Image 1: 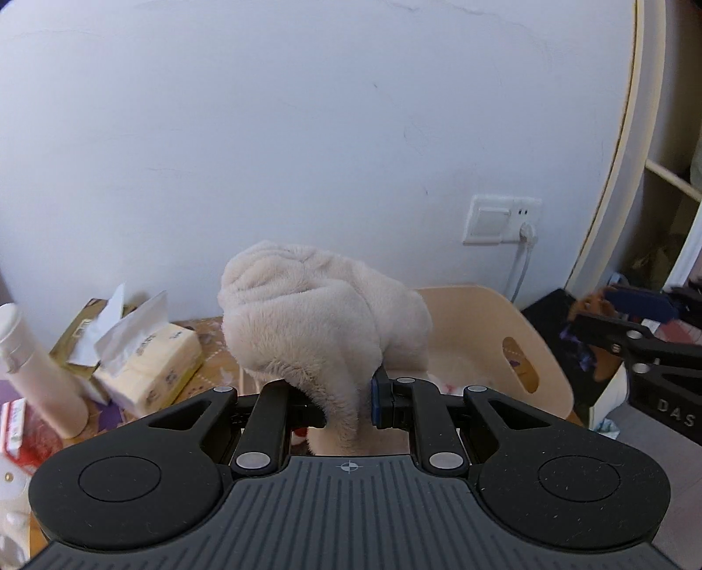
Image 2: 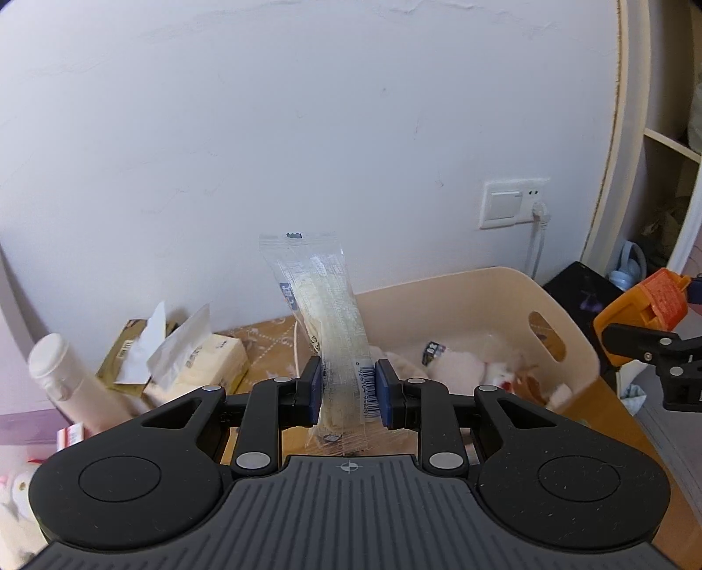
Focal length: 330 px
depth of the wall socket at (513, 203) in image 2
52.4 cm

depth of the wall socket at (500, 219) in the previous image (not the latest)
51.3 cm

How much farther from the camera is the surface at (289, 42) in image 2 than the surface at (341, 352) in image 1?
17.8 cm

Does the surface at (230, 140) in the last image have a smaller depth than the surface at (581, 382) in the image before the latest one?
yes

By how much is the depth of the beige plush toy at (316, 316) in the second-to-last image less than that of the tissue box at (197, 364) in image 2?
23.9 cm

